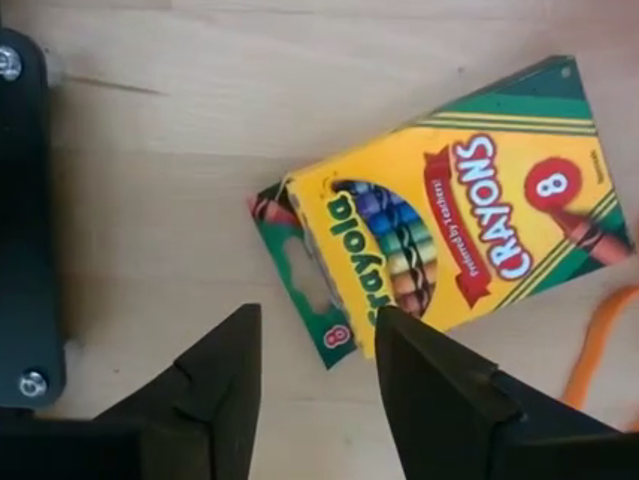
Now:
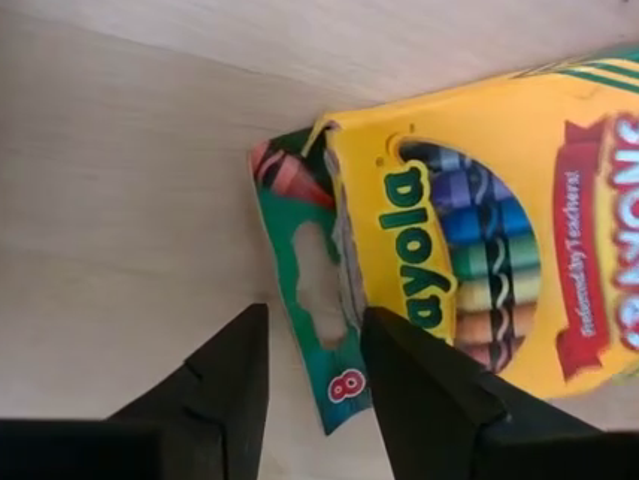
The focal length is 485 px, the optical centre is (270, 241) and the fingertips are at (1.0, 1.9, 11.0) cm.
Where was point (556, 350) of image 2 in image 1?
[458, 288]
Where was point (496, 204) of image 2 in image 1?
[395, 207]
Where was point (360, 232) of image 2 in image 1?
[320, 240]
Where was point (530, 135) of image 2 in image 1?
[405, 164]
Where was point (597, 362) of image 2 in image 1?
[487, 291]
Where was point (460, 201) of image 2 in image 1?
[374, 209]
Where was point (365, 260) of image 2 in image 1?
[327, 257]
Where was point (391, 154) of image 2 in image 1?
[327, 190]
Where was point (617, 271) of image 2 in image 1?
[480, 232]
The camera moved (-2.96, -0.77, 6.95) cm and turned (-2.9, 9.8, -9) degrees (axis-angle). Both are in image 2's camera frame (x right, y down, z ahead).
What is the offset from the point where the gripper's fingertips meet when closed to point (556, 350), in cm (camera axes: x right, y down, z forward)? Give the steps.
In image 1: (458, 288)
Lens distortion: small
With the camera's turn undone = (458, 288) rotated by (2.9, -9.8, 9) degrees = (360, 283)
Parallax in x = 360 − 556 = -196 px
Pixels from centre = 360 − 270 = 90 px
Depth = (focal length × move right − pixels from centre × move ahead) / parallax = (485 × (-2.96) − 90 × 6.95) / (-196) = (-1435.6 − 625.5) / (-196) = -2061.1 / (-196) = 10.5 cm
Right of the camera = (x − centre x) × depth / focal length = (556 − 270) × 10.5 / 485 = 6.2 cm
Down from the camera = (y − centre y) × depth / focal length = (350 − 241) × 10.5 / 485 = 2.4 cm
Offset = (right, down, depth) − fingertips = (6.2, 2.4, 10.5) − (1.0, 1.9, 11.0) = (5.2, 0.5, -0.5) cm
Is that point where the fingertips would close? no
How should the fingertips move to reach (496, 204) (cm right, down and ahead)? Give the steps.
In image 1: (395, 207)
Lens distortion: small
With the camera's turn undone = (395, 207) rotated by (2.9, -9.8, 9) degrees = (316, 197)
Parallax in x = 316 − 496 = -180 px
Pixels from centre = 316 − 270 = 46 px
Depth = (focal length × move right − pixels from centre × move ahead) / parallax = (485 × (-2.96) − 46 × 6.95) / (-180) = (-1435.6 − 319.7) / (-180) = -1755.3 / (-180) = 9.8 cm
Right of the camera = (x − centre x) × depth / focal length = (496 − 270) × 9.8 / 485 = 4.6 cm
Down from the camera = (y − centre y) × depth / focal length = (204 − 241) × 9.8 / 485 = -0.7 cm
Offset = (right, down, depth) − fingertips = (4.6, -0.7, 9.8) − (1.0, 1.9, 11.0) = (3.6, -2.6, -1.2) cm
Is that point where the fingertips would close? no
